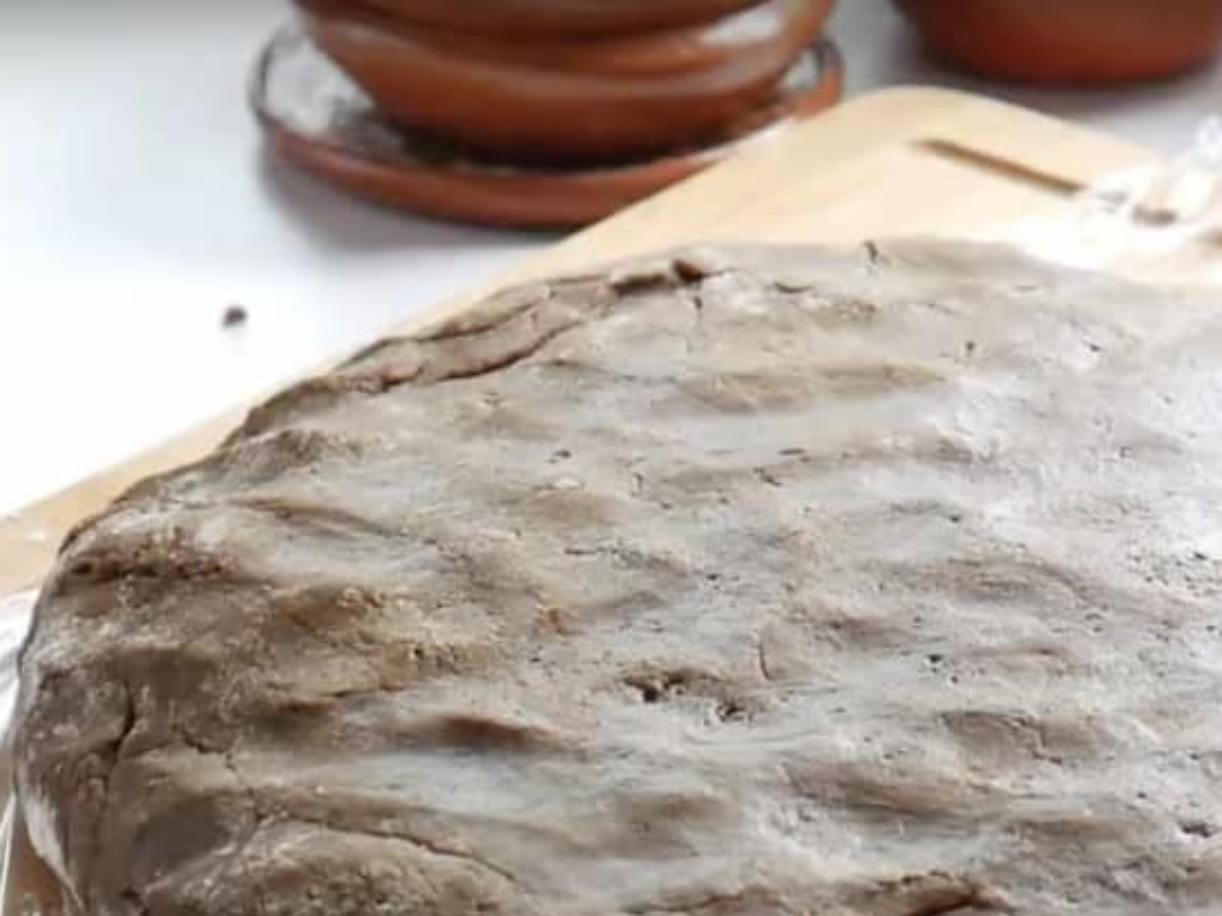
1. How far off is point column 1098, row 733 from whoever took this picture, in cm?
67.8
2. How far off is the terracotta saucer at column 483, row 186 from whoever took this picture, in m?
0.987
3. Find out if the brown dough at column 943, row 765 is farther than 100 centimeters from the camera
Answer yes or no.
No.
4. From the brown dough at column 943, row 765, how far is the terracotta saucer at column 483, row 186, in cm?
35.2
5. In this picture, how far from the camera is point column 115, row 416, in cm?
93.7
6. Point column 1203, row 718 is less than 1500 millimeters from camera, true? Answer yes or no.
Yes.
